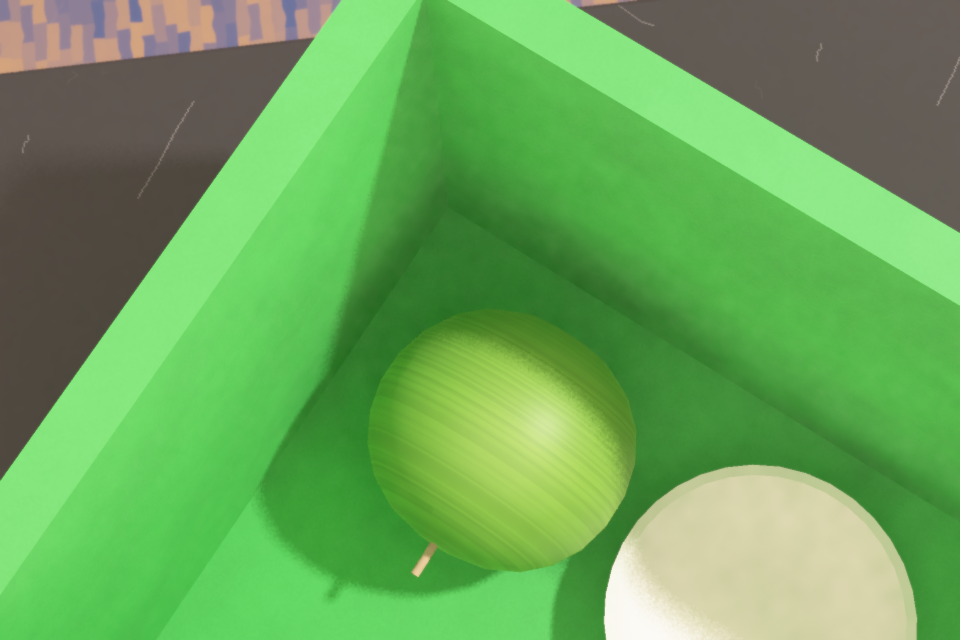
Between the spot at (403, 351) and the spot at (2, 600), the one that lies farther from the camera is the spot at (403, 351).
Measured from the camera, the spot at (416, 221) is 50.9 centimetres away.
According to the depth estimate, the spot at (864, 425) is 48.3 centimetres from the camera.
